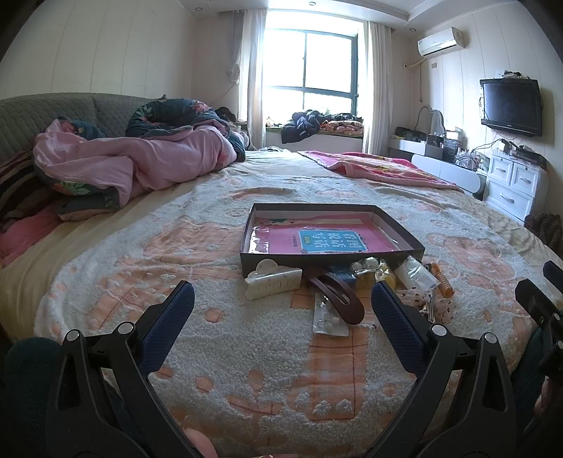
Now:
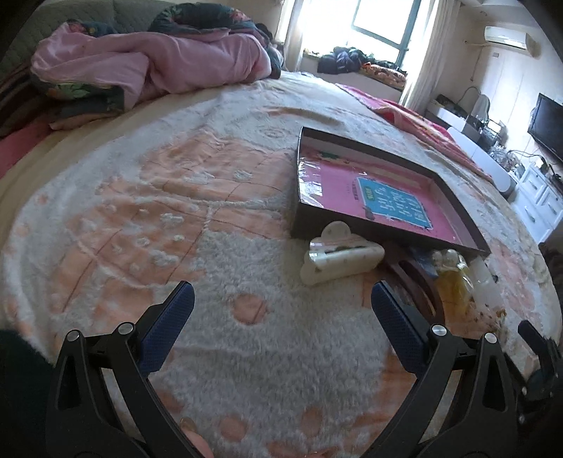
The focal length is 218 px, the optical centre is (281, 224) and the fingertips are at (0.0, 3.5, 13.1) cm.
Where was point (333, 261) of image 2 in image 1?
[260, 281]
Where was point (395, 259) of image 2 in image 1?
[314, 275]
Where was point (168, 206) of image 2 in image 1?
[165, 270]
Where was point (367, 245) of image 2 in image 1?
[289, 270]
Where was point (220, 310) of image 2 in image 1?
[197, 317]
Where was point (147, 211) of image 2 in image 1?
[151, 274]
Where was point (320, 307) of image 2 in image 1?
[257, 310]
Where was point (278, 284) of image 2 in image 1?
[232, 301]
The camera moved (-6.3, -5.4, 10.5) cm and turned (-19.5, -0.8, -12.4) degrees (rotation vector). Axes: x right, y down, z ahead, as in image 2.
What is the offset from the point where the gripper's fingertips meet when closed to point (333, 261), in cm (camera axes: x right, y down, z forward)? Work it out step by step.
Same point in image 1: (260, 281)
Lens distortion: small
Corrected for the turn = (260, 281) rotated by (19.5, 0.8, 12.4) degrees = (260, 201)
Shift in x = 260 - 333 = -73 px
Pixels from centre = 260 - 281 = -21 px
Depth = (focal length * move right - pixels from centre * move ahead) / shift = (218 * (-6.3) - (-21) * 10.5) / (-73) = (-1373.4 - (-220.5)) / (-73) = -1152.9 / (-73) = 15.8 cm
Right of the camera: about 3.9 cm
Down from the camera: about 2.8 cm
From the fingertips = (right, down, depth) - fingertips = (3.9, 2.8, 15.8) - (0.0, 3.5, 13.1) = (3.9, -0.7, 2.7) cm
Between the fingers? no
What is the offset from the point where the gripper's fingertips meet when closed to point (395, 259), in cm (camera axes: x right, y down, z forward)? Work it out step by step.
Same point in image 1: (314, 275)
Lens distortion: too large to triangulate
Estimated depth: about 18.1 cm
Right of the camera: about 10.7 cm
Down from the camera: about 3.2 cm
From the fingertips = (right, down, depth) - fingertips = (10.7, 3.2, 18.1) - (0.0, 3.5, 13.1) = (10.7, -0.3, 5.0) cm
Between the fingers? no
